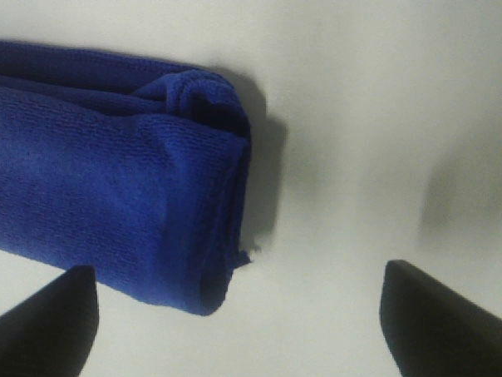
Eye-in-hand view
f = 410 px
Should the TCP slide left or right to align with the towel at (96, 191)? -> Left.
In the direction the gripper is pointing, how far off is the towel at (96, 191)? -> 4.0 cm.
